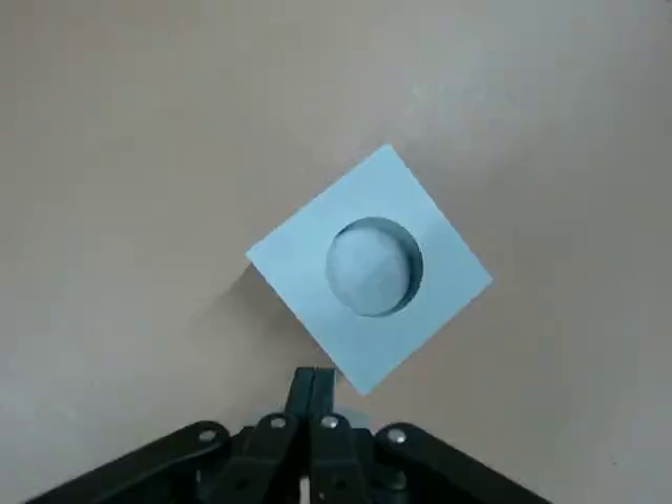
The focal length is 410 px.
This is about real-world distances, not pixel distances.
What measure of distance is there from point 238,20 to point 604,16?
0.28 meters

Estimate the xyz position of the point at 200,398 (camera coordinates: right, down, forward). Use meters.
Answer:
(-0.090, 0.092, 0.265)

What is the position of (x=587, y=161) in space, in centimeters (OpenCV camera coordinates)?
(19.0, -7.4, 30.8)

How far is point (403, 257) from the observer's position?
8.50 inches

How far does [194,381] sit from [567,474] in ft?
0.91

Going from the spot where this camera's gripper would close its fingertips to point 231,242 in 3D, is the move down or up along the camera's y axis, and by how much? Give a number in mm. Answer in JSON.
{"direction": "up", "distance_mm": 61}

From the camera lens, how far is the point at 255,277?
0.27 metres

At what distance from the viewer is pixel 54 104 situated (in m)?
0.26

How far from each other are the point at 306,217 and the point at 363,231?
1.35 inches

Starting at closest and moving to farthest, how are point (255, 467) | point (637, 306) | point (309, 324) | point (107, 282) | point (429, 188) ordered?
point (255, 467) < point (309, 324) < point (107, 282) < point (429, 188) < point (637, 306)

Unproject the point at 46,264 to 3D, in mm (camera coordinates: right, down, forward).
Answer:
(-184, 4, 255)

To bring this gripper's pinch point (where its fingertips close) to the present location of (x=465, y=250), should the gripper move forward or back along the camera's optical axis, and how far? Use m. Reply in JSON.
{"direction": "forward", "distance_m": 0.051}

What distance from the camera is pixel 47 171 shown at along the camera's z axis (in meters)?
0.26

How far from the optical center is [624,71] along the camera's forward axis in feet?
1.03

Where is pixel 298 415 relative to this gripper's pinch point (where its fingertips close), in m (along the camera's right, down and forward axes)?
(-0.003, -0.005, -0.037)

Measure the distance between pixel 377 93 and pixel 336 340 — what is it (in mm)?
182

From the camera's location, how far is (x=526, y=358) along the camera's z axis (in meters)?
0.30

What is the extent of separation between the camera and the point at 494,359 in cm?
29.4

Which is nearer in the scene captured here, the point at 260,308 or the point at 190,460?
the point at 190,460

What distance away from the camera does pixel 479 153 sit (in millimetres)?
296

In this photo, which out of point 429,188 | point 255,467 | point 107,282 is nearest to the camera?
point 255,467

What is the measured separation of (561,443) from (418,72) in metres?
0.29

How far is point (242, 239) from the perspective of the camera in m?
0.27

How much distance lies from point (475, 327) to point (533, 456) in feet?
0.35

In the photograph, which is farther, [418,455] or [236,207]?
[236,207]

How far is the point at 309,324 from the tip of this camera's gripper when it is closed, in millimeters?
43

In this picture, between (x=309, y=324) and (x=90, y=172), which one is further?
(x=90, y=172)
